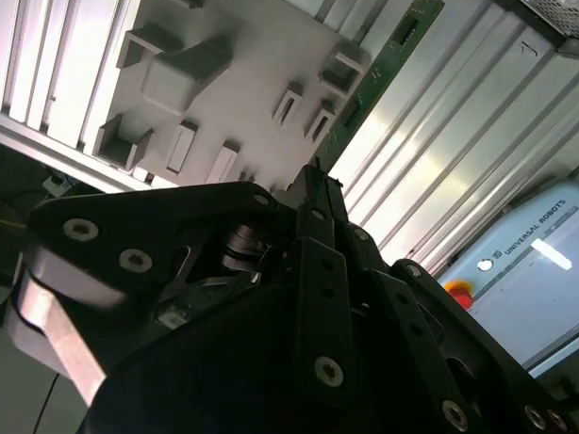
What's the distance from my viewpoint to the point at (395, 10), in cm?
32.5 cm
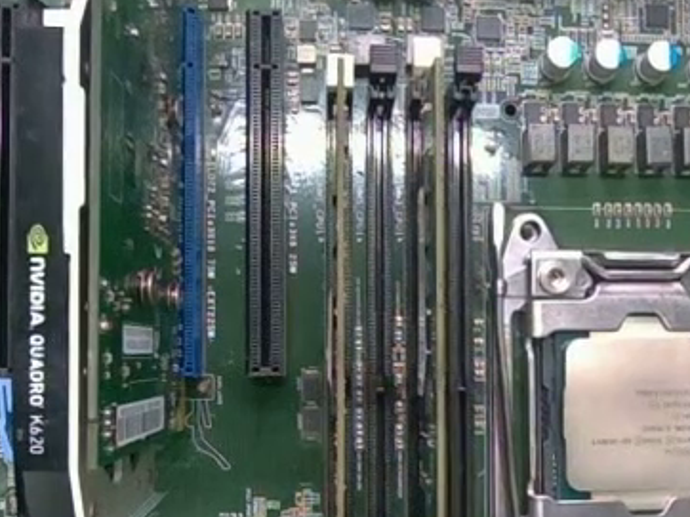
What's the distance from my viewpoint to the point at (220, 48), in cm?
20.3 cm
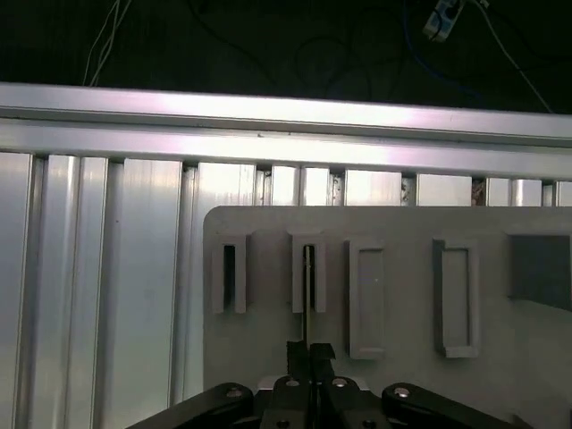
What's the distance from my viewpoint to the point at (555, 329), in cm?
18.6 cm
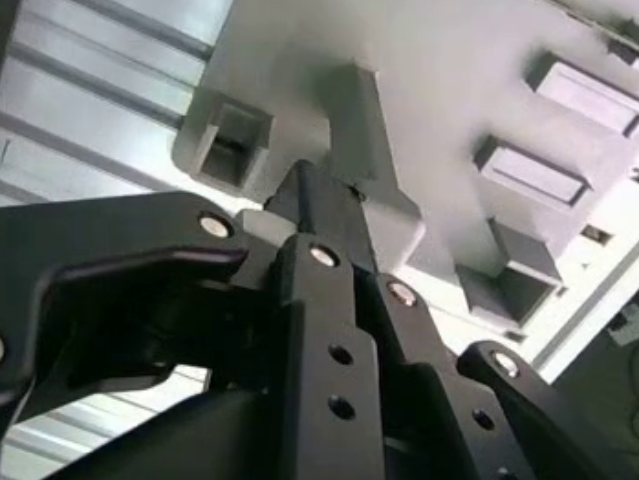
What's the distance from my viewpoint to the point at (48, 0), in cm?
33.6 cm
